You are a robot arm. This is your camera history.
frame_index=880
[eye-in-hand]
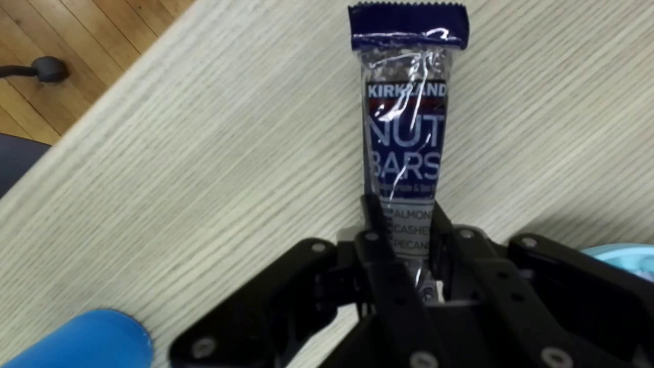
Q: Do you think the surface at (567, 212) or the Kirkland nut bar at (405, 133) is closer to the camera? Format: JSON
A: {"estimate": "Kirkland nut bar at (405, 133)"}
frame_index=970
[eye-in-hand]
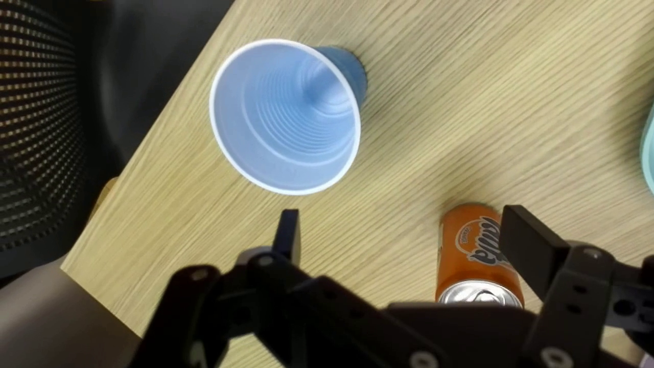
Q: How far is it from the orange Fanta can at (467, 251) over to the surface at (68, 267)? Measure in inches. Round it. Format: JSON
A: {"estimate_in": 22}
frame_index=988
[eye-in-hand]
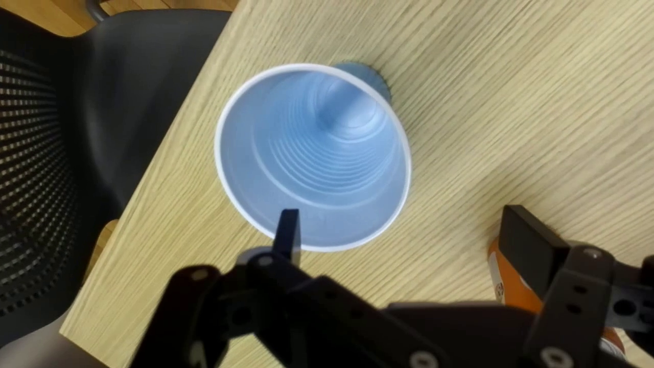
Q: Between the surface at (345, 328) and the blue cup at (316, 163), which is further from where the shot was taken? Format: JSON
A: {"estimate": "blue cup at (316, 163)"}
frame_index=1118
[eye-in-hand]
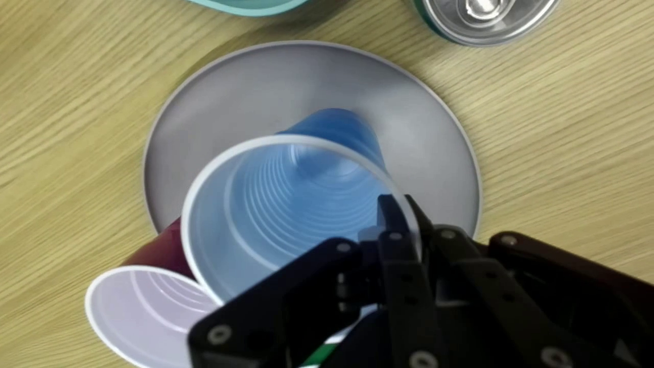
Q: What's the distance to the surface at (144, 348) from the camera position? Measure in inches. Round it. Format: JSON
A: {"estimate_in": 9}
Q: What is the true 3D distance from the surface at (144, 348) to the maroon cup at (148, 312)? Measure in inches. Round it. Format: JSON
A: {"estimate_in": 1}
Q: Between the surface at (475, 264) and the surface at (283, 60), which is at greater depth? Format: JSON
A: {"estimate": "surface at (283, 60)"}
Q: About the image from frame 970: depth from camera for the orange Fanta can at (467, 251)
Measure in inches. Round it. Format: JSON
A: {"estimate_in": 10}
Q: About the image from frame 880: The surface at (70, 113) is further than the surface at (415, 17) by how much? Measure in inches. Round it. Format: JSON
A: {"estimate_in": 31}
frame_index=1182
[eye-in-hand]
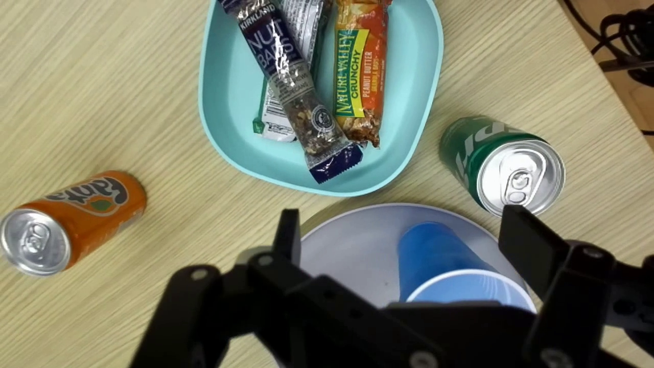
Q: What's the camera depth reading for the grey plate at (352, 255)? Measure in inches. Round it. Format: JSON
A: {"estimate_in": 15}
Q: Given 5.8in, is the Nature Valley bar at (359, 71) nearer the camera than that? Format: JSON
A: {"estimate": false}
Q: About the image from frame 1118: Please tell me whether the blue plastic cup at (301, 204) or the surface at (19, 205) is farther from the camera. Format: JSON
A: {"estimate": "surface at (19, 205)"}
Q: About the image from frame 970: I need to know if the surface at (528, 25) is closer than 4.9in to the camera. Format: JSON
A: {"estimate": false}
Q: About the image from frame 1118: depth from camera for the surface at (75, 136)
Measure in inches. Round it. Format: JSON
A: {"estimate_in": 12}
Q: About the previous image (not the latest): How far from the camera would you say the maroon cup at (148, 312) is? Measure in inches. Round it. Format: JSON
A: {"estimate_in": 10}
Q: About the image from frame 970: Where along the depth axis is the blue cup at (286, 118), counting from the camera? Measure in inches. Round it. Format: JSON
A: {"estimate_in": 11}
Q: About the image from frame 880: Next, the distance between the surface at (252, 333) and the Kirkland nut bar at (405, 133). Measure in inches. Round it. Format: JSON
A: {"estimate_in": 4}
